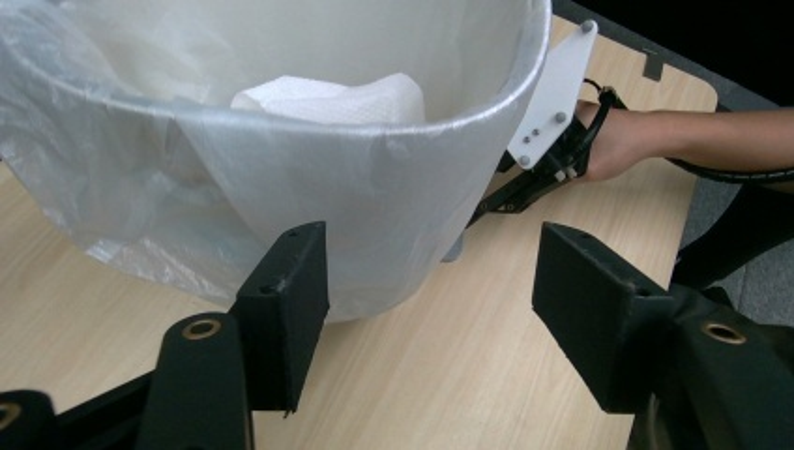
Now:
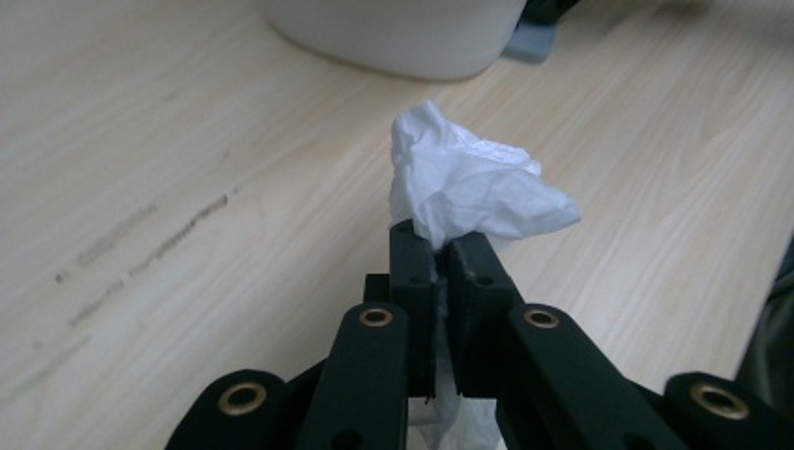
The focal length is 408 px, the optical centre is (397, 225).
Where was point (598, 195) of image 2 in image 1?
[508, 376]
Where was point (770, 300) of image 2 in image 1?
[633, 435]
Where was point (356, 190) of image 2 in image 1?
[331, 415]
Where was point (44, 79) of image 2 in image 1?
[66, 366]
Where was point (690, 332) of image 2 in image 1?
out of view
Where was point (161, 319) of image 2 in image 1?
out of view
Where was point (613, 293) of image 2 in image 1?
out of view
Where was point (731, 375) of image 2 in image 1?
out of view
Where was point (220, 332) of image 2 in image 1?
out of view
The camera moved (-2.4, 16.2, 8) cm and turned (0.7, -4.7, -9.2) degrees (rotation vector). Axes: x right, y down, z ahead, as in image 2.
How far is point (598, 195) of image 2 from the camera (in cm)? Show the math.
In image 1: (508, 376)
Lens distortion: small
Without the rotation = (508, 376) rotated by (-0.7, 4.7, 9.2) degrees = (518, 404)
Shift in y = 404 - 195 = 209 px
Pixels from centre = 404 - 225 = 179 px
Depth = (focal length * move down - pixels from centre * move ahead) / shift = (408 * 16.2 - 179 * 8) / 209 = (6609.6 - 1432) / 209 = 5177.6 / 209 = 24.8 cm
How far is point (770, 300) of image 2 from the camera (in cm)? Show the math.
In image 1: (633, 435)
Lens distortion: small
Without the rotation = (633, 435) rotated by (-0.7, 4.7, 9.2) degrees = (642, 492)
Shift in y = 492 - 300 = 192 px
Pixels from centre = 492 - 225 = 267 px
Depth = (focal length * move down - pixels from centre * move ahead) / shift = (408 * 16.2 - 267 * 8) / 192 = (6609.6 - 2136) / 192 = 4473.6 / 192 = 23.3 cm
